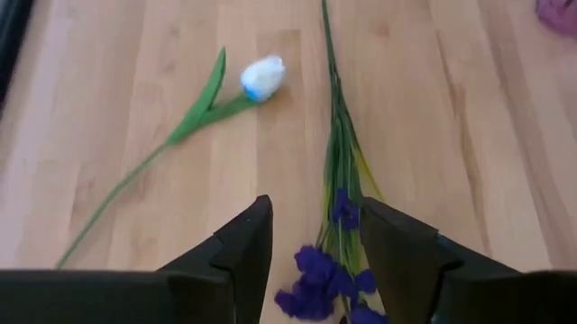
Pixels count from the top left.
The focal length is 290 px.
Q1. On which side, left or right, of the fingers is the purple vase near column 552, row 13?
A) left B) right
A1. B

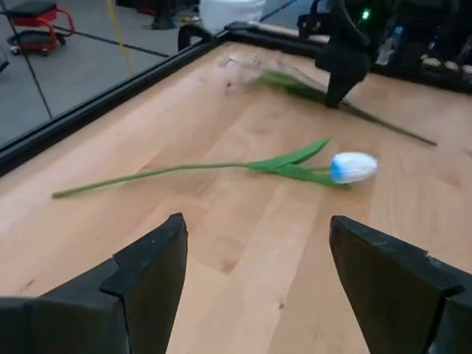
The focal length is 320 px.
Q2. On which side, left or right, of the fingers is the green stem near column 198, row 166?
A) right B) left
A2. B

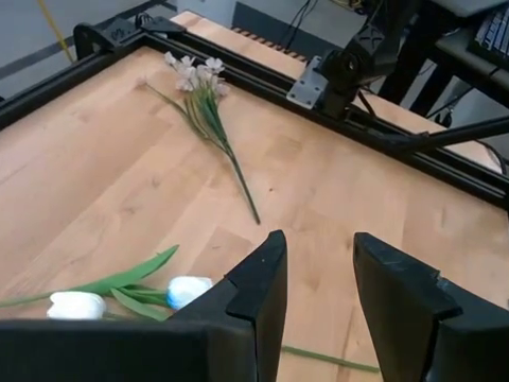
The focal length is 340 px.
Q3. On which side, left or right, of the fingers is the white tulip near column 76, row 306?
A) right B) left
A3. B

